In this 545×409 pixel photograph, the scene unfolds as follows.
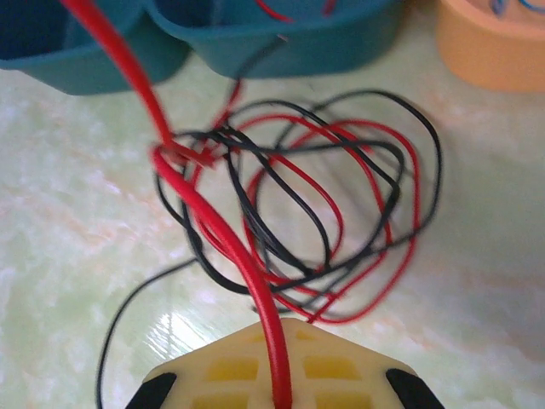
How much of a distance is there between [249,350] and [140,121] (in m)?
0.248

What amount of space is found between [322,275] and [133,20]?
7.71 inches

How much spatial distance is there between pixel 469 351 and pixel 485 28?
0.155 m

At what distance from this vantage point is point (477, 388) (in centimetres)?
16.6

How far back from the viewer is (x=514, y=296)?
17.0 centimetres

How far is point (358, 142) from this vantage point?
0.206m

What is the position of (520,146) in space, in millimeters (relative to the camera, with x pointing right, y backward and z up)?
(139, -185, 33)

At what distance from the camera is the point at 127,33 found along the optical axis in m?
0.212

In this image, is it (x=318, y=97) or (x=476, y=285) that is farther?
(x=318, y=97)

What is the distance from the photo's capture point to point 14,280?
27.4 centimetres

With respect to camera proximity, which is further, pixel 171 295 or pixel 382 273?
pixel 171 295

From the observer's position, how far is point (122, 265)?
0.246 metres

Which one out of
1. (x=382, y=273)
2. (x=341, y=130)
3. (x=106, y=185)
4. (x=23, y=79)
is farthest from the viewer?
(x=23, y=79)

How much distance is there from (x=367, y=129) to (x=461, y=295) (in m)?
0.112

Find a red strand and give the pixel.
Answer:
(223, 227)

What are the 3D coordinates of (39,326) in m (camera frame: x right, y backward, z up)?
(-0.184, -0.256, -0.095)

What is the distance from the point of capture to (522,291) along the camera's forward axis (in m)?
0.170

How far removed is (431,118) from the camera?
0.203 m
